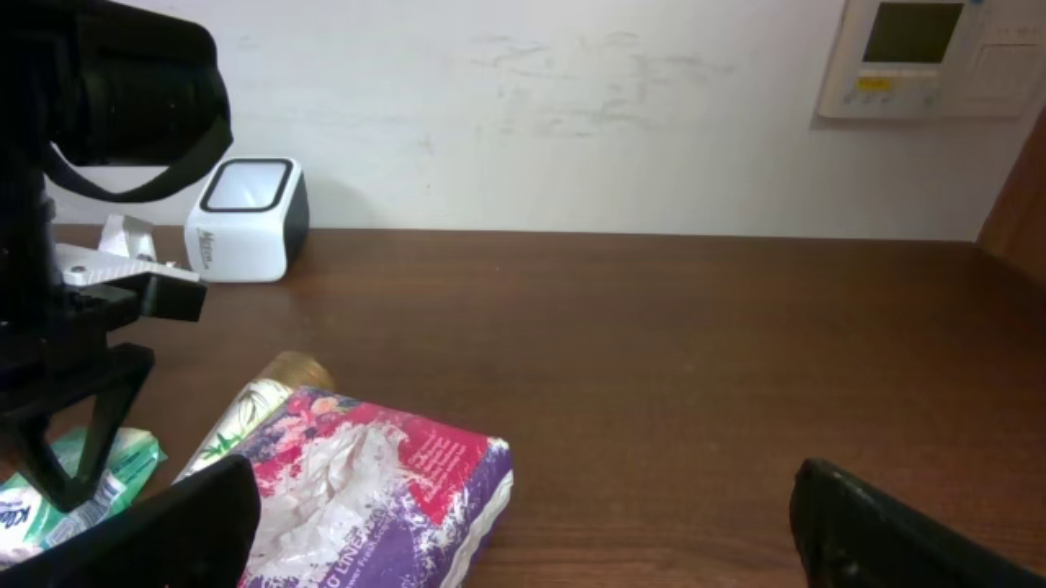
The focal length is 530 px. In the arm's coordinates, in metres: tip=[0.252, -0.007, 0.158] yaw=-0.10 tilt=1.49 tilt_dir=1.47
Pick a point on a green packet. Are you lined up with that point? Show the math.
Green packet: at (38, 528)
Going straight down, the gripper lands: below the image
Gap right in the image: about -0.219 m
Gap up in the image: about 0.093 m
Image right, in the arm's axes = (cos(yaw), sin(yaw)) = (cos(-0.10), sin(-0.10)) = (0.995, -0.100)
Image up, in the arm's axes = (-sin(yaw), cos(yaw)) = (0.100, 0.995)
Move = gap right * image right + gap up * image up = -0.219 * (0.995, -0.100) + 0.093 * (0.100, 0.995) = (-0.209, 0.114) m
Goal = tip + move = (0.252, -0.007) + (-0.209, 0.114) = (0.043, 0.107) m
Distance to move = sqrt((-0.209)^2 + 0.114^2) = 0.238 m
Lined up (within 0.02 m)? 0.238 >= 0.02, so no
